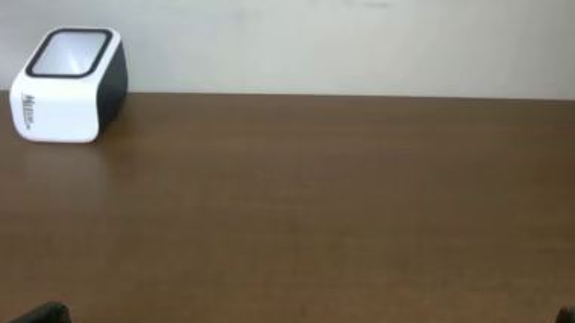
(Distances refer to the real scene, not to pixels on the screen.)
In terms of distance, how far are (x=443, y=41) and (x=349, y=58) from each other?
11.6cm

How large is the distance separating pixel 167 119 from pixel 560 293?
43.0cm

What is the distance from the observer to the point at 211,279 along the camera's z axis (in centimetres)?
34.9

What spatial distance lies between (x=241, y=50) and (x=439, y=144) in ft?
0.87

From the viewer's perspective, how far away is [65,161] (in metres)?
0.49

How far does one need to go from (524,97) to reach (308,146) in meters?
0.31

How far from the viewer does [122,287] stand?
0.34 meters

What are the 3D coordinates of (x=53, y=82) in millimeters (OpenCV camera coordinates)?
(-234, -80, 502)

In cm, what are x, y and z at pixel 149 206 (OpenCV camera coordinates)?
(-11.7, 3.8, 42.5)

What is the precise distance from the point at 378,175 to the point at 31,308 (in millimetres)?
299

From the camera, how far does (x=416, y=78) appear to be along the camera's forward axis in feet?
2.02

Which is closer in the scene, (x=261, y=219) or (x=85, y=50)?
(x=261, y=219)

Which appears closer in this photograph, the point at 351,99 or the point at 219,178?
the point at 219,178

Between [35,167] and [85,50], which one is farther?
[85,50]

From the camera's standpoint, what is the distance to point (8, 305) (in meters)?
0.33

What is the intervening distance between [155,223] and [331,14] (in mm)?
328

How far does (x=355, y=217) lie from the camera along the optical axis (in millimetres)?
408

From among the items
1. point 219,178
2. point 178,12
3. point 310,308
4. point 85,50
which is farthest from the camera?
point 178,12

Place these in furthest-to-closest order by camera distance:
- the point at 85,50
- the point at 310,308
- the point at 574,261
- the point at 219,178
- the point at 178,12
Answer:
the point at 178,12 → the point at 85,50 → the point at 219,178 → the point at 574,261 → the point at 310,308

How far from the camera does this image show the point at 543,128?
0.55 m

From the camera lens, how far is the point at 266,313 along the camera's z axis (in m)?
0.32

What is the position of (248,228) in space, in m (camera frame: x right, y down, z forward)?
(-0.031, 0.053, 0.398)

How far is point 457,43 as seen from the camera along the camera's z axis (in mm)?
588
